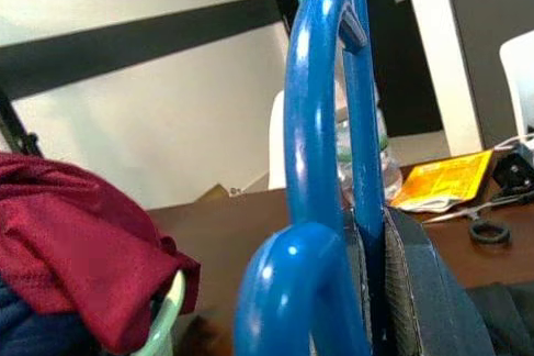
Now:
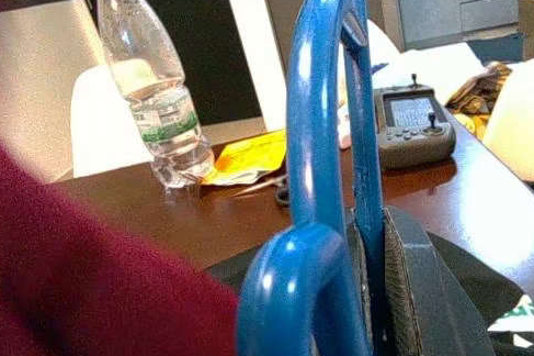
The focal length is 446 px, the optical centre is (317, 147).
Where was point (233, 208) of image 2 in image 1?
hidden
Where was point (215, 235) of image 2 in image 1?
hidden
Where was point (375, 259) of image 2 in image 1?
on the gripper
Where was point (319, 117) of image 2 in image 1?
moved
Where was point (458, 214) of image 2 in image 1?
out of view
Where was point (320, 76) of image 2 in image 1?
moved
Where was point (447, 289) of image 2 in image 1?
on the gripper
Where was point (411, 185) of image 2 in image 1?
out of view
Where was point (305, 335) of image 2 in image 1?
on the gripper
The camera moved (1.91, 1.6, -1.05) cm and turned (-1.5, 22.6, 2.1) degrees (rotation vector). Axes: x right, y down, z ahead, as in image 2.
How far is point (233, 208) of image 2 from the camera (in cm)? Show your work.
In image 1: hidden, so can't triangulate
Estimated depth: about 52.6 cm
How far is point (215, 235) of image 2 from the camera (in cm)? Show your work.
In image 1: hidden, so can't triangulate
Estimated depth: about 47.8 cm
